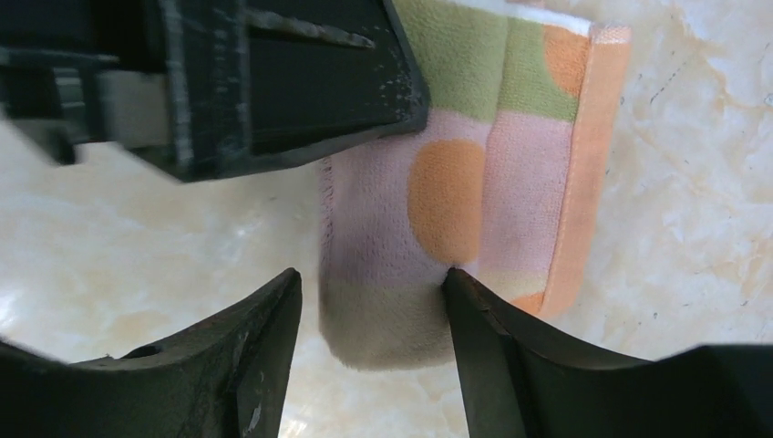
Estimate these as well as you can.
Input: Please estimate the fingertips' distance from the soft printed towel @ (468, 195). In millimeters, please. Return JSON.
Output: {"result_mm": 45}
